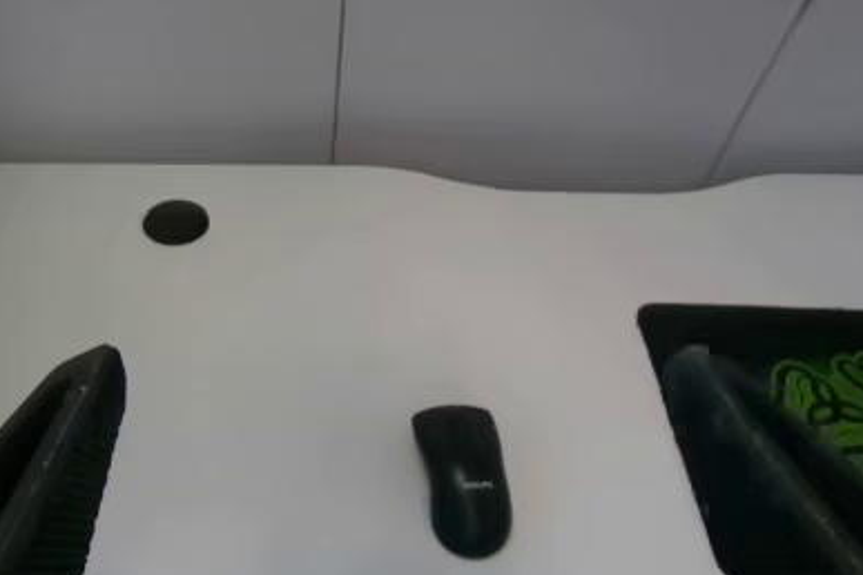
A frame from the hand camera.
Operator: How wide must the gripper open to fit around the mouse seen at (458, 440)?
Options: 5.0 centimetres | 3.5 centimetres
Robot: 5.0 centimetres
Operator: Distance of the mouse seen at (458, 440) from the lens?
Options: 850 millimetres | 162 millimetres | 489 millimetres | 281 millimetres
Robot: 489 millimetres
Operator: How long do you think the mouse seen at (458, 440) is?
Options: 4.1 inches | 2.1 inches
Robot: 4.1 inches
